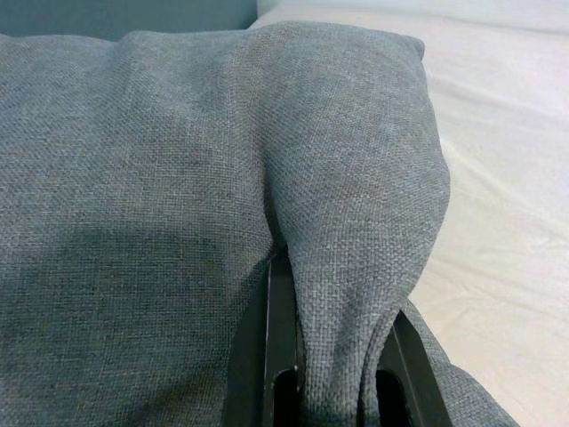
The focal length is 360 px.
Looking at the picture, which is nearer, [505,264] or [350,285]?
[350,285]

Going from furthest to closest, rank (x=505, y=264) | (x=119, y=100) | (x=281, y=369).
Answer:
(x=505, y=264), (x=119, y=100), (x=281, y=369)

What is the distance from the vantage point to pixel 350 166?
8.9 centimetres

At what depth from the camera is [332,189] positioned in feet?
0.283

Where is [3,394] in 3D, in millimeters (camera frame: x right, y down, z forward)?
(-65, 43, 83)

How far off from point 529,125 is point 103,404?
23.73 inches

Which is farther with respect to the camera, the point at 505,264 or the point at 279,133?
the point at 505,264

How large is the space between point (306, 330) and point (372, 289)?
0.049 ft

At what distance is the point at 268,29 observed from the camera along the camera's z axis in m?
0.135

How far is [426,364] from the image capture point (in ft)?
0.213

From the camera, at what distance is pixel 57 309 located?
8.7cm

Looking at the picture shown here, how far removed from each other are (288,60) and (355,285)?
0.275 ft

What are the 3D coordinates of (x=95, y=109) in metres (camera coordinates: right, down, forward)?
(-0.058, -0.030, 0.110)

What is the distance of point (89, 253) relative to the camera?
0.091 m

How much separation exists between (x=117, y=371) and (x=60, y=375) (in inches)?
0.51

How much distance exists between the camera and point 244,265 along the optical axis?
0.097 meters

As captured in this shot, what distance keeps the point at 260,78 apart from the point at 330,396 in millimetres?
97

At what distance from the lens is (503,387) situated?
333 millimetres

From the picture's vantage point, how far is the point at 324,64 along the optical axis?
11.7 centimetres

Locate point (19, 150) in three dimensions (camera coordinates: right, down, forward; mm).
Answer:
(-74, -16, 99)

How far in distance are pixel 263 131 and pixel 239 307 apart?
52mm

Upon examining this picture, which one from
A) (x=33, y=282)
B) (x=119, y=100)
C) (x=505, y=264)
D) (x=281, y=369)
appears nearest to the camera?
(x=281, y=369)
